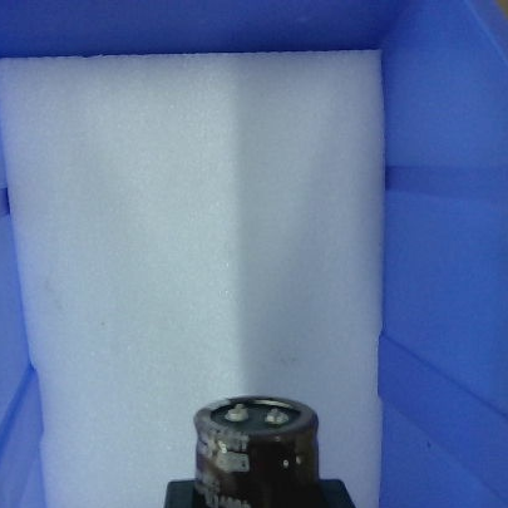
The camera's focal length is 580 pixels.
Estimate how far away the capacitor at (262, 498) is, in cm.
14.1
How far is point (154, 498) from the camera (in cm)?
32.0
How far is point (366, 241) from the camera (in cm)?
31.0
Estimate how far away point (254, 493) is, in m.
0.133
